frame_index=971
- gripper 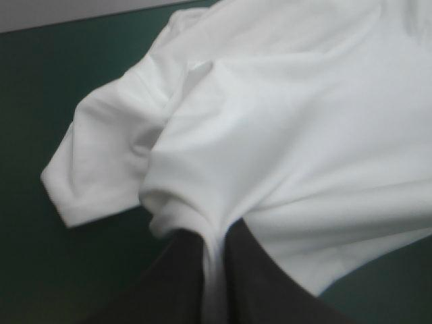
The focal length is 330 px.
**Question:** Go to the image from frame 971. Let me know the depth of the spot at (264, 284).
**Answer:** ~7.2 cm

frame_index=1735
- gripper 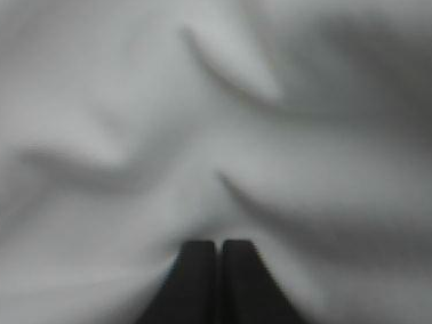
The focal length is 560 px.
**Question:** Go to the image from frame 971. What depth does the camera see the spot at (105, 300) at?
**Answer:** ~28.5 cm

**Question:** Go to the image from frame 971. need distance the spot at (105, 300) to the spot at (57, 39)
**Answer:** ~26.8 cm

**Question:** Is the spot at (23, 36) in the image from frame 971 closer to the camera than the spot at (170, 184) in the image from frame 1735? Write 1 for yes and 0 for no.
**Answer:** 0

